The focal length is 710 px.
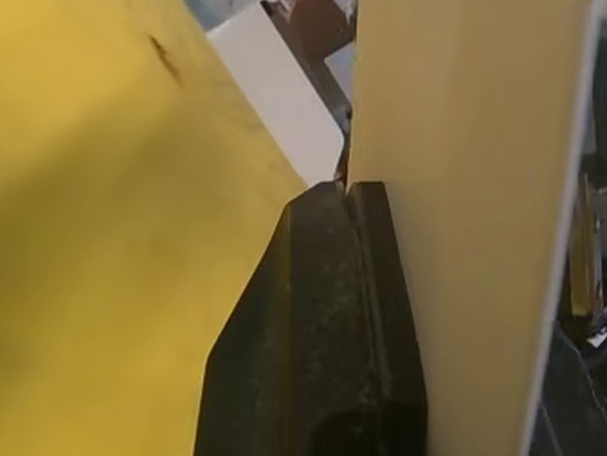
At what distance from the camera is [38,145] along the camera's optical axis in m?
0.244

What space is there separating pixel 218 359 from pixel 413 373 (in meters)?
0.018

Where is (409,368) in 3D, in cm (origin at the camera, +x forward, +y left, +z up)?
(6.3, -0.9, -1.2)

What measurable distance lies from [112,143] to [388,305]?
24.2 centimetres

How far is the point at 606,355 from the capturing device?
36.0 centimetres

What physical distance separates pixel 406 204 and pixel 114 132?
24.6 cm

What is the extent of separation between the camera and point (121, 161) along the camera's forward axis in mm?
288

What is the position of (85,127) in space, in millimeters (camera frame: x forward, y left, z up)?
(276, 85, 39)

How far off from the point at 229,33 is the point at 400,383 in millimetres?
509

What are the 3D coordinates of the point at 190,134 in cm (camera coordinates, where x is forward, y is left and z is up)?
(36.2, 5.8, 4.8)

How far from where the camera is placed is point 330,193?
0.084m

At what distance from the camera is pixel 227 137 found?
0.407 m

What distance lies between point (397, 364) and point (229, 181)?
1.056ft

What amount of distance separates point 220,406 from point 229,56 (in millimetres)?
472

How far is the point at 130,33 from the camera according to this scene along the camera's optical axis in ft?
1.168

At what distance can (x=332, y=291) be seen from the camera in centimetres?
6.8

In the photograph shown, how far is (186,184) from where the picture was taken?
33.0cm

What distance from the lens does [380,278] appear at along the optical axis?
68 millimetres
